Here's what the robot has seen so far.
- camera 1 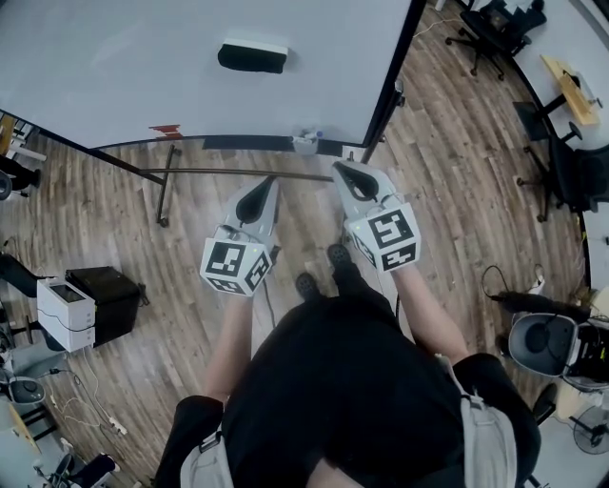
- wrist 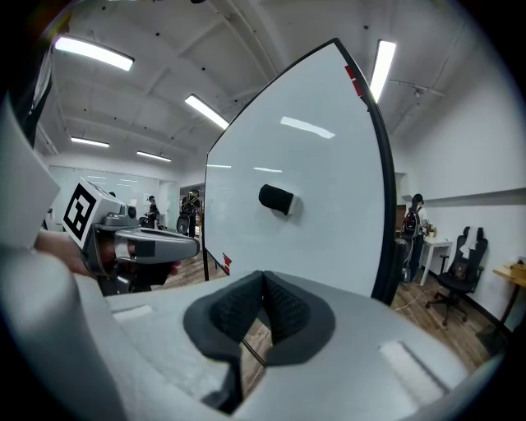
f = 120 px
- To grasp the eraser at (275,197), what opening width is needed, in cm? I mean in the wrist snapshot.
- About 5.8 centimeters
